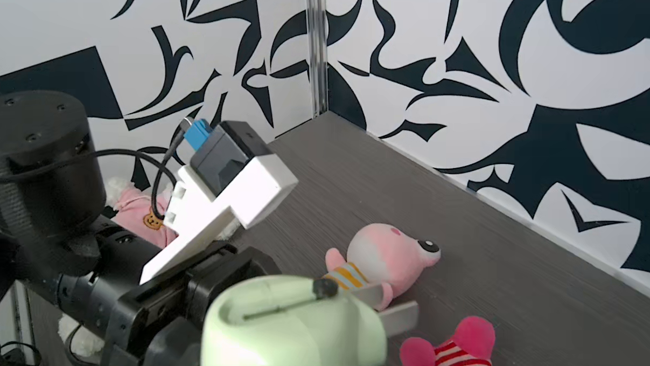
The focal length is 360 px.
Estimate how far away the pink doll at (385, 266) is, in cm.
46.2
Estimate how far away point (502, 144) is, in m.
0.590
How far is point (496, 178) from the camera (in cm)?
62.2
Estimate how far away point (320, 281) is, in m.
0.091
